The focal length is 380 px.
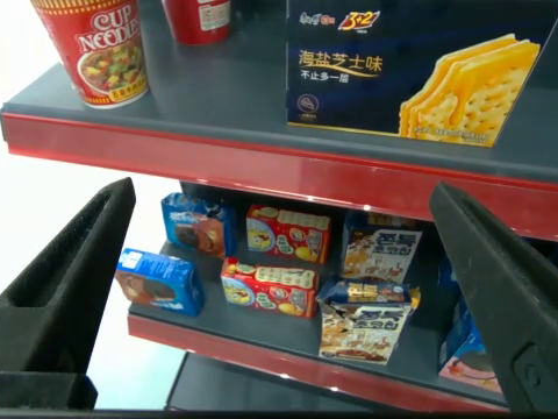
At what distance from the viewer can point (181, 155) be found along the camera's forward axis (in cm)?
33.9

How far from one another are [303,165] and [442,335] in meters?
0.46

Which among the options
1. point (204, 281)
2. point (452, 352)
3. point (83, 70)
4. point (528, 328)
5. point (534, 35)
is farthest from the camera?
point (204, 281)

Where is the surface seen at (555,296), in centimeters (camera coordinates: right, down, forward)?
(6.0, 1.9, 8.7)

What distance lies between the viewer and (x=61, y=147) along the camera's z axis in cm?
36.8

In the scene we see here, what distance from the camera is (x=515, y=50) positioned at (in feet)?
0.83

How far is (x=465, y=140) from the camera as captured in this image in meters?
0.30

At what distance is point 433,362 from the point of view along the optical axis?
595 millimetres

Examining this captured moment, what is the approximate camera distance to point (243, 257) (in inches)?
28.10

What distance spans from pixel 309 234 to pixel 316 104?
0.38 metres

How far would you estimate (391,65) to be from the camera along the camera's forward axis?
0.28 m

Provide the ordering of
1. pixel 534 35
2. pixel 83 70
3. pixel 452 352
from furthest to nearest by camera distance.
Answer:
1. pixel 452 352
2. pixel 83 70
3. pixel 534 35

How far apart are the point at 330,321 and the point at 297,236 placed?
0.19 meters

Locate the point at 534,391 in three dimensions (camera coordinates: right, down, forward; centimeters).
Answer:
(5.4, 3.9, 8.4)

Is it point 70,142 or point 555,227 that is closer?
point 555,227

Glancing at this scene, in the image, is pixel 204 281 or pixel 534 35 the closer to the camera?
pixel 534 35

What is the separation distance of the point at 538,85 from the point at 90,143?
0.41 m

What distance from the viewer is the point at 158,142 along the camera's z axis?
0.34 meters

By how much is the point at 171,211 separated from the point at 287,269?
0.24 metres

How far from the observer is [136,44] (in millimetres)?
325

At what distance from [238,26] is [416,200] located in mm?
309

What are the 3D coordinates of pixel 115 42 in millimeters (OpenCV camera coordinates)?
(-136, -139, 310)

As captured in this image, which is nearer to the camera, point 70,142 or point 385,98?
point 385,98
